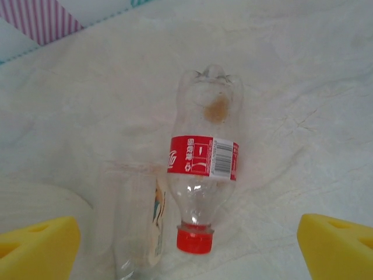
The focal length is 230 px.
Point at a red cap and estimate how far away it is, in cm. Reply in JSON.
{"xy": [195, 240], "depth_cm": 18.5}
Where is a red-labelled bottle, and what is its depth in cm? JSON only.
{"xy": [202, 175], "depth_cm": 17.8}
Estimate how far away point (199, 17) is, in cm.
28.5
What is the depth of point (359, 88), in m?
0.212
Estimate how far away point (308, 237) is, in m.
0.086
